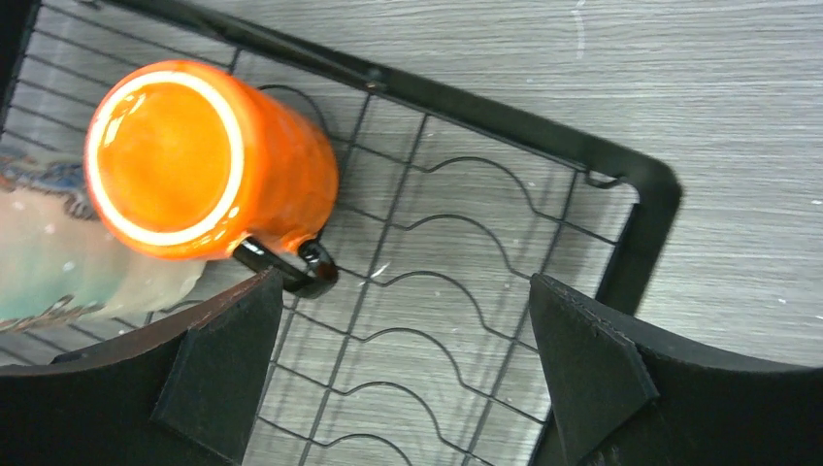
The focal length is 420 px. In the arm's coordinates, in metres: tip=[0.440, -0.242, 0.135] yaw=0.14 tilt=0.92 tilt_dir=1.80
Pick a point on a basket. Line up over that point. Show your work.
Basket: pixel (492, 198)
Where the gripper would land: (428, 272)
Error right in the picture ≈ 0.040 m
Error up in the picture ≈ 0.045 m
Picture right, in the arm's axes = (cos(yaw), sin(yaw)) = (cos(0.14), sin(0.14)) = (0.990, 0.140)
Picture up, in the arm's axes = (-sin(yaw), cos(yaw)) = (-0.140, 0.990)
Move = error right × picture right + error up × picture up = 0.040 × (0.990, 0.140) + 0.045 × (-0.140, 0.990) = (0.033, 0.050) m
New position = tip + move = (0.440, -0.242) + (0.033, 0.050) = (0.473, -0.192) m
Length of the move = √(0.033² + 0.050²) = 0.060 m
Already lined up (within 0.02 m)? 0.060 ≥ 0.02, so no
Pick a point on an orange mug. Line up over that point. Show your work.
Orange mug: pixel (210, 164)
Where the gripper would land: (428, 272)
Error right in the picture ≈ -0.078 m
Error up in the picture ≈ 0.046 m
Picture right, in the arm's axes = (cos(yaw), sin(yaw)) = (cos(0.14), sin(0.14)) = (0.990, 0.140)
Picture up, in the arm's axes = (-sin(yaw), cos(yaw)) = (-0.140, 0.990)
Move = error right × picture right + error up × picture up = -0.078 × (0.990, 0.140) + 0.046 × (-0.140, 0.990) = (-0.084, 0.035) m
New position = tip + move = (0.440, -0.242) + (-0.084, 0.035) = (0.356, -0.207) m
Length of the move = √((-0.084)² + 0.035²) = 0.091 m
Already lined up (within 0.02 m)? 0.091 ≥ 0.02, so no
